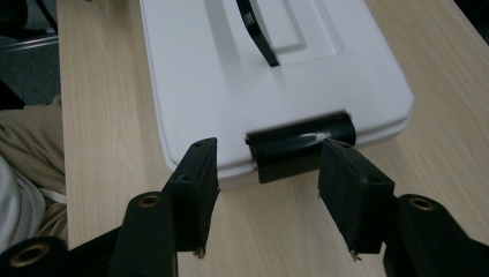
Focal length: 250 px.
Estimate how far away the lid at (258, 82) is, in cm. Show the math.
Actual size ≈ 17.8 cm
Endpoints: (153, 98), (397, 62)
Apparent size = √((397 − 153)² + (98 − 62)²) = 247 px
Distance from the camera = focal length × actual size / apparent size = 250 × 17.8 / 247 = 18.0 cm
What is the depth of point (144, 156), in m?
0.31
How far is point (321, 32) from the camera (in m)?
0.20
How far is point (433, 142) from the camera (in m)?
0.31
